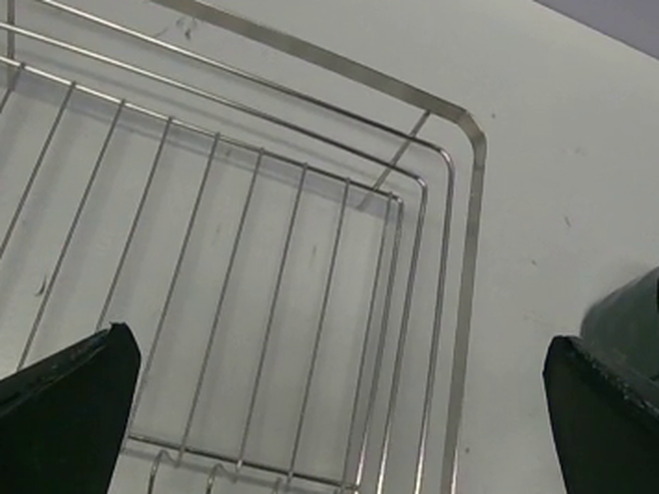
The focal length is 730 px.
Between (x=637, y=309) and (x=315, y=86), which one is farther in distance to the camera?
(x=315, y=86)

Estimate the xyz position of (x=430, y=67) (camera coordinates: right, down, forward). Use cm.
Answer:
(8.1, -14.4, 58.0)

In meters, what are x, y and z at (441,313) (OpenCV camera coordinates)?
(0.078, 0.046, 0.497)

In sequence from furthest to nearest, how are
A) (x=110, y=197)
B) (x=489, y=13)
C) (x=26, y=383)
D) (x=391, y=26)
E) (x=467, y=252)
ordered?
1. (x=489, y=13)
2. (x=391, y=26)
3. (x=110, y=197)
4. (x=467, y=252)
5. (x=26, y=383)

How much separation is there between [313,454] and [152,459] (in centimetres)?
9.3

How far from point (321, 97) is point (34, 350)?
0.261 m

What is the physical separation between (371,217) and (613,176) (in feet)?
0.774

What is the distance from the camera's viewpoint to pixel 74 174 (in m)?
0.448

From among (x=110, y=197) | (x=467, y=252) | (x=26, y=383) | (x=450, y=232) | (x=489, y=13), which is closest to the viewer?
(x=26, y=383)

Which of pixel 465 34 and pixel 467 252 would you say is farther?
pixel 465 34

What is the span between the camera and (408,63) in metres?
0.574

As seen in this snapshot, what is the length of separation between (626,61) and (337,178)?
34.0 centimetres

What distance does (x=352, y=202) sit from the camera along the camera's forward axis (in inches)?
19.98

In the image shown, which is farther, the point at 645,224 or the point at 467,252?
the point at 645,224

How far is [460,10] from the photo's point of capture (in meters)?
0.617

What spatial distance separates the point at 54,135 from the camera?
1.487ft

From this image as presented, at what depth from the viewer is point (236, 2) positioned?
21.22 inches

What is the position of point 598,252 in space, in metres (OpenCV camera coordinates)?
(0.215, 0.004, 0.566)

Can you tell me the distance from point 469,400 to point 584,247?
0.171 m

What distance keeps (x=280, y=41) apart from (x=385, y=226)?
0.155 m

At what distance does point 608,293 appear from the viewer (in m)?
0.554

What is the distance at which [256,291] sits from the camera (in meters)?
0.458

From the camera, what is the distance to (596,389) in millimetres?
117
